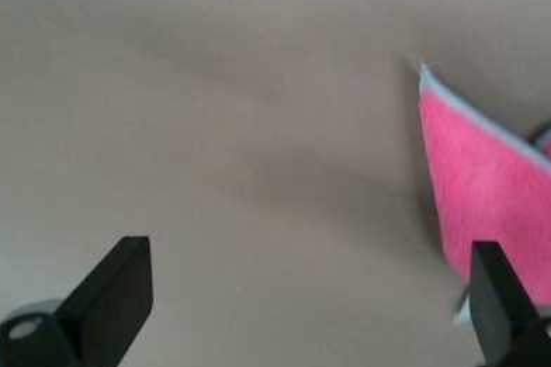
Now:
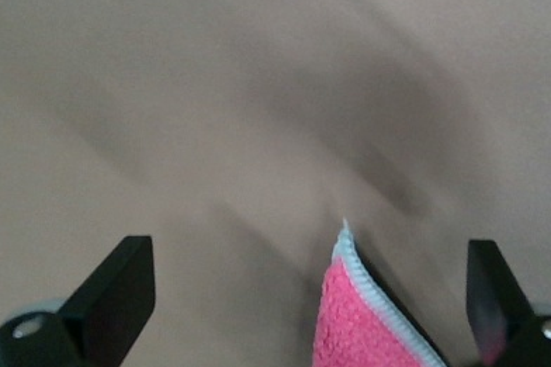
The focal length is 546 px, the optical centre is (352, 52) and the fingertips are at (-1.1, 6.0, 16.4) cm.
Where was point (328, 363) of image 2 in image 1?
[440, 158]
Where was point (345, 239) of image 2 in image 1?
[426, 75]
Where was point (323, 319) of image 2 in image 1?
[428, 132]
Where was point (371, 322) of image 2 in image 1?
[461, 120]
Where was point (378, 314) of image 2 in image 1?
[464, 113]
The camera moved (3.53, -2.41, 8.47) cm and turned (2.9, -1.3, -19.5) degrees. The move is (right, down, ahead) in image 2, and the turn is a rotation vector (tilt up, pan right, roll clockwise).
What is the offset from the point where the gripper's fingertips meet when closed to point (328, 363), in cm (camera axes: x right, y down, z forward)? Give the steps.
In image 1: (440, 158)
Lens distortion: small
Corrected for the turn = (440, 158) rotated by (-2.9, 1.3, 19.5) degrees = (408, 213)
Disparity in y = 213 - 363 = -150 px
Pixels from centre = 213 - 52 = 161 px
Depth = (focal length × move down - pixels from centre × move ahead) / disparity = (546 × (-2.41) - 161 × 8.47) / (-150) = (-1315.86 - 1363.67) / (-150) = -2679.53 / (-150) = 17.9 cm
Right of the camera = (x - centre x) × depth / focal length = (328 - 352) × 17.9 / 546 = -0.8 cm
Down from the camera = (y - centre y) × depth / focal length = (363 - 52) × 17.9 / 546 = 10.2 cm
Offset = (right, down, depth) - fingertips = (-0.8, 10.2, 17.9) - (-1.1, 6.0, 16.4) = (0.3, 4.2, 1.5) cm
Is that point where the fingertips would close? no
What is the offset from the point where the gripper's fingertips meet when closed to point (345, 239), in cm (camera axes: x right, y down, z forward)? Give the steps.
In image 1: (426, 75)
Lens distortion: small
Corrected for the turn = (426, 75) rotated by (-2.9, 1.3, 19.5) degrees = (422, 128)
Disparity in y = 128 - 239 = -111 px
Pixels from centre = 128 - 52 = 76 px
Depth = (focal length × move down - pixels from centre × move ahead) / disparity = (546 × (-2.41) - 76 × 8.47) / (-111) = (-1315.86 - 643.72) / (-111) = -1959.58 / (-111) = 17.7 cm
Right of the camera = (x - centre x) × depth / focal length = (345 - 352) × 17.7 / 546 = -0.2 cm
Down from the camera = (y - centre y) × depth / focal length = (239 - 52) × 17.7 / 546 = 6.1 cm
Offset = (right, down, depth) - fingertips = (-0.2, 6.1, 17.7) - (-1.1, 6.0, 16.4) = (0.9, 0.1, 1.3) cm
Is that point where the fingertips would close? maybe
